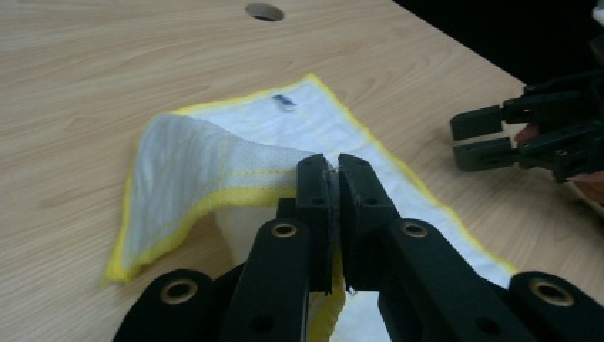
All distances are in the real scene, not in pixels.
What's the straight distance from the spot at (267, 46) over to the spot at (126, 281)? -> That's roughly 269 mm.
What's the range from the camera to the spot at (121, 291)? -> I'd estimate 158 mm.
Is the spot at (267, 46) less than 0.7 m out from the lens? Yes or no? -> Yes
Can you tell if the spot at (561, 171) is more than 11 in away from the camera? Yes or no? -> No
